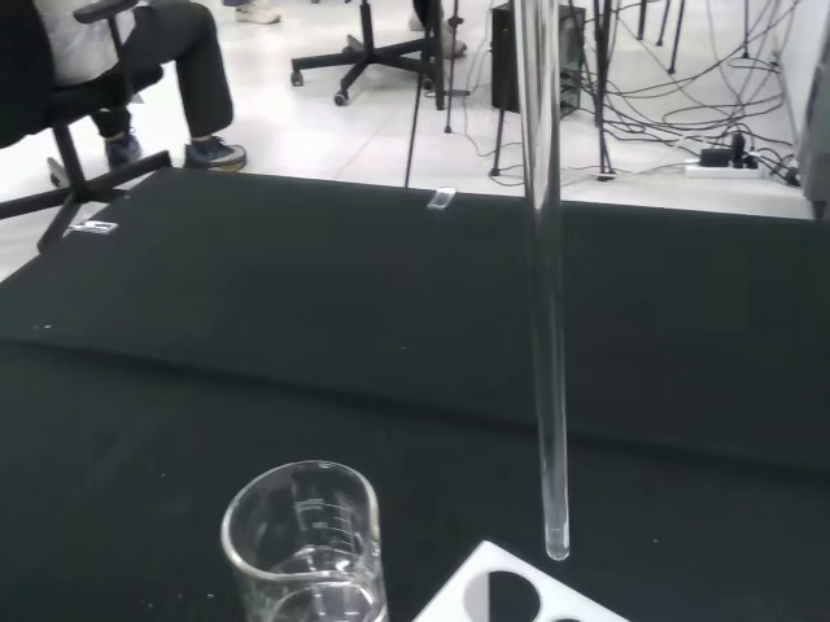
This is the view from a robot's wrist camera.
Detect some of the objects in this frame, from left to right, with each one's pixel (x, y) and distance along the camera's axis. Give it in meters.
- black office chair: [31, 101], 1.989 m
- glass beaker: [301, 541], 0.397 m
- black office chair: [361, 55], 3.254 m
- black computer case: [571, 23], 2.734 m
- white power strip: [693, 169], 2.509 m
- black power adapter: [713, 157], 2.529 m

